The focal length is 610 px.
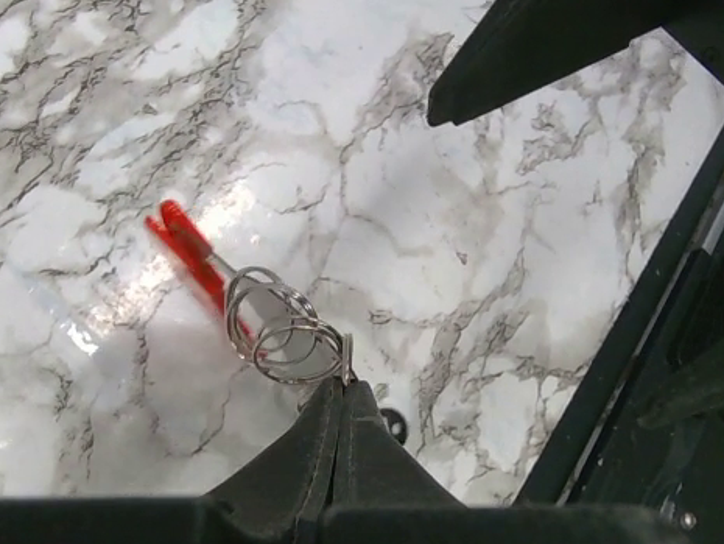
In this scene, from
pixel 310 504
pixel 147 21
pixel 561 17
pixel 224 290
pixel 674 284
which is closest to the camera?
pixel 310 504

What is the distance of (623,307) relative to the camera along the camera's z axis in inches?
16.02

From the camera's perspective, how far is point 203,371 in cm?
27.1

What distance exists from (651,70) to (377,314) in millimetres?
343

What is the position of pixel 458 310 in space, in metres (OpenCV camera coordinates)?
(0.054, 0.022, 0.343)

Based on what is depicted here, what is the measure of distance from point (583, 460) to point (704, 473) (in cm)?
10.3

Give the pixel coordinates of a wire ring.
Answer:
[282, 332]

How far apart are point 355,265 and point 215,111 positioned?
10.5 centimetres

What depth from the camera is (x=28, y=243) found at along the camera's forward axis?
25.5cm

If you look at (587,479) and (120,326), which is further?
(587,479)

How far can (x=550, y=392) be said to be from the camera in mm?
356

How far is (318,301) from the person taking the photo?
0.306m

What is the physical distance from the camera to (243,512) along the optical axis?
0.071m

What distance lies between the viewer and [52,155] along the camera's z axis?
0.888 feet

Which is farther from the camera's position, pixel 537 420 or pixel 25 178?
pixel 537 420

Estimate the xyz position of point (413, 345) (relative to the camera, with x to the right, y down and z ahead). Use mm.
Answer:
(27, 39, 323)

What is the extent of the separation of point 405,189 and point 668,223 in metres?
0.229

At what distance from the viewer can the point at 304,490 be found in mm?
80
